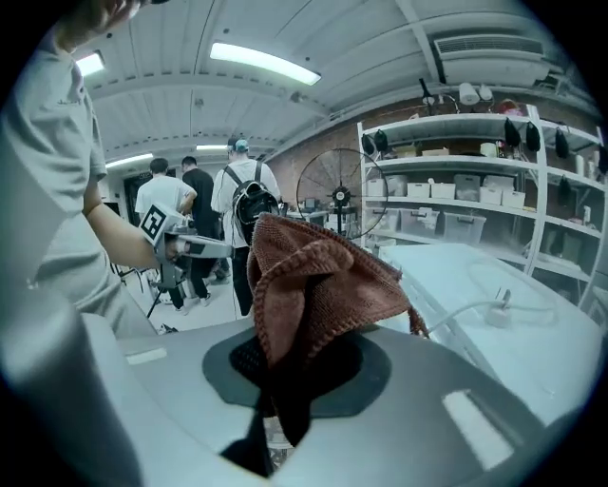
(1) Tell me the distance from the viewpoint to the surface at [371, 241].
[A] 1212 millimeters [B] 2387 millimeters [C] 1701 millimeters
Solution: [C] 1701 millimeters
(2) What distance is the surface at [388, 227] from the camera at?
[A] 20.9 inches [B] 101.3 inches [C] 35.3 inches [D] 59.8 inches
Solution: [D] 59.8 inches
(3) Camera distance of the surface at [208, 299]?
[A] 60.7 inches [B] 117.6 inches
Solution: [A] 60.7 inches
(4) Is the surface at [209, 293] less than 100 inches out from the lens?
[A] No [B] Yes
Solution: [B] Yes
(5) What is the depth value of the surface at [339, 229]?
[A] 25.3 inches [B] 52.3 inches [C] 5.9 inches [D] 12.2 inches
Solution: [B] 52.3 inches
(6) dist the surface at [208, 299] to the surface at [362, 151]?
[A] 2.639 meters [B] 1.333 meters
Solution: [A] 2.639 meters
